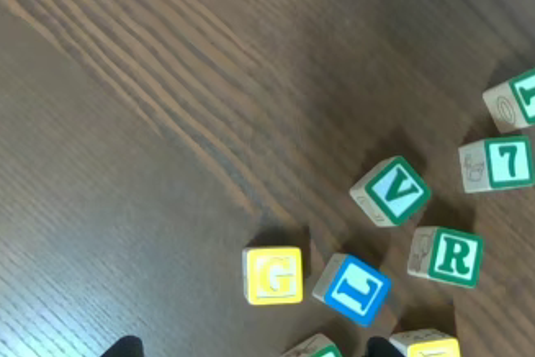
How much is the width of the yellow cube at (270,262)? Tell me briefly.

The estimated width of the yellow cube at (270,262) is 3.2 centimeters.

how far away is the yellow cube at (270,262) from the camera in this shot
Tell me briefly.

In this image, the depth of the yellow cube at (270,262) is roughly 29.3 centimeters.

